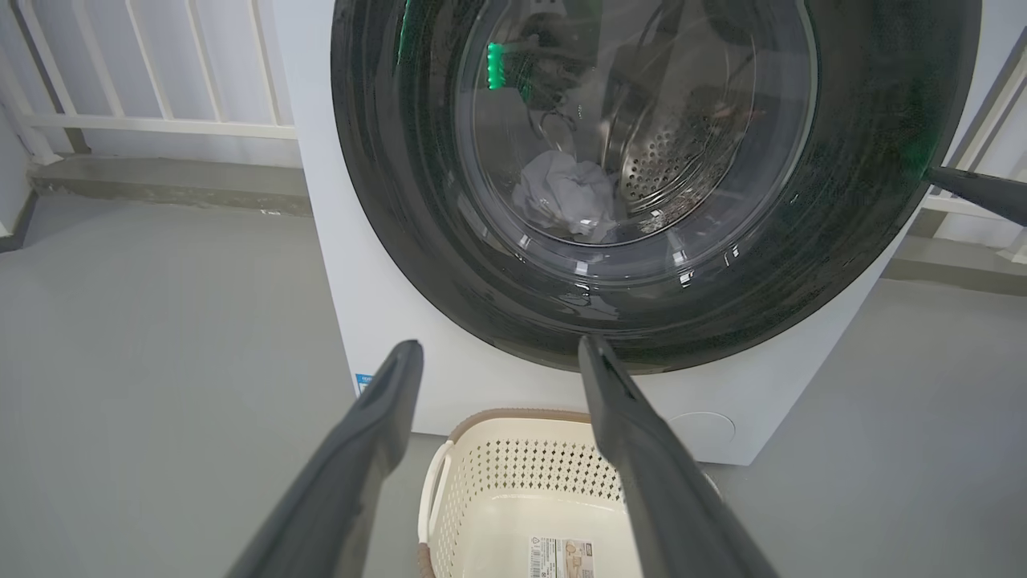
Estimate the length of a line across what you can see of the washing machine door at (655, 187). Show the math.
Actual span ≈ 44.9 cm
Opposite edges: (354, 187), (927, 187)
Span in pixels = 927 - 354 = 573 px
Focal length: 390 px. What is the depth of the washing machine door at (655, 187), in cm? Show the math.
Distance from the camera = focal length × actual span / span in pixels = 390 × 44.9 / 573 = 30.6 cm
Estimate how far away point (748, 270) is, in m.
0.35
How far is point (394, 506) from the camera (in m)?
0.49
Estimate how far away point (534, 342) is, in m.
0.41
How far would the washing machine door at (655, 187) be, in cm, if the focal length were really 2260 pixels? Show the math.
Distance from the camera = focal length × actual span / span in pixels = 2260 × 44.9 / 573 = 177.1 cm
